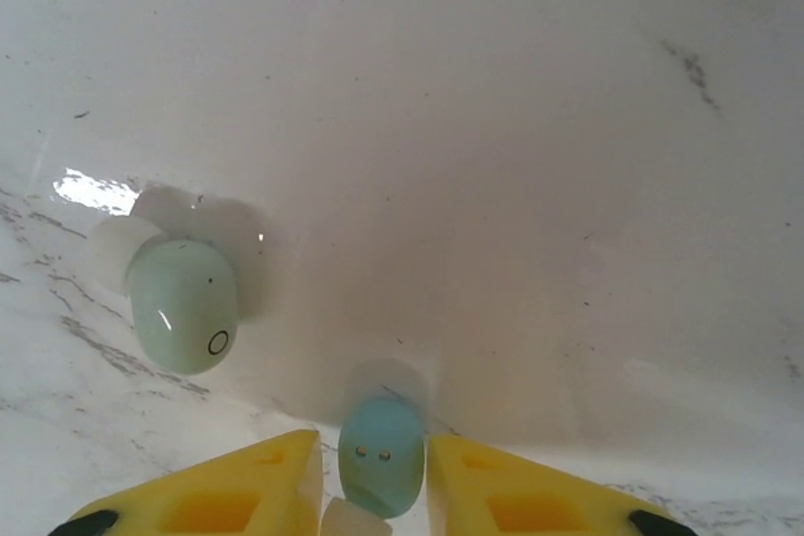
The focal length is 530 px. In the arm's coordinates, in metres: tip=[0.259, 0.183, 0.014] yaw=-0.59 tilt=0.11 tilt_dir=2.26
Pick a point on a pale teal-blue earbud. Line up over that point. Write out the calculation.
Pale teal-blue earbud: at (382, 451)
Where the gripper would land: (374, 454)
Offset right in the picture ≈ 0.001 m
Offset up in the picture ≈ 0.003 m
Picture right, in the arm's axes = (cos(yaw), sin(yaw)) = (cos(-0.59), sin(-0.59)) = (0.831, -0.556)
Picture up, in the arm's axes = (-sin(yaw), cos(yaw)) = (0.556, 0.831)
Move = offset right × picture right + offset up × picture up = 0.001 × (0.831, -0.556) + 0.003 × (0.556, 0.831) = (0.002, 0.002) m
New position = tip + move = (0.259, 0.183) + (0.002, 0.002) = (0.261, 0.185) m
Length of the move = √(0.002² + 0.002²) = 0.003 m
Lined up already (within 0.02 m)? 0.003 < 0.02, so yes
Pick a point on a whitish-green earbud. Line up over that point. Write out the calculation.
Whitish-green earbud: at (181, 303)
Where the gripper would land: (374, 454)
Offset right in the picture ≈ -0.027 m
Offset up in the picture ≈ 0.033 m
Picture right, in the arm's axes = (cos(yaw), sin(yaw)) = (cos(-0.59), sin(-0.59)) = (0.831, -0.556)
Picture up, in the arm's axes = (-sin(yaw), cos(yaw)) = (0.556, 0.831)
Move = offset right × picture right + offset up × picture up = -0.027 × (0.831, -0.556) + 0.033 × (0.556, 0.831) = (-0.004, 0.042) m
New position = tip + move = (0.259, 0.183) + (-0.004, 0.042) = (0.255, 0.225) m
Length of the move = √((-0.004)² + 0.042²) = 0.042 m
Lined up already (within 0.02 m)? 0.042 ≥ 0.02, so no
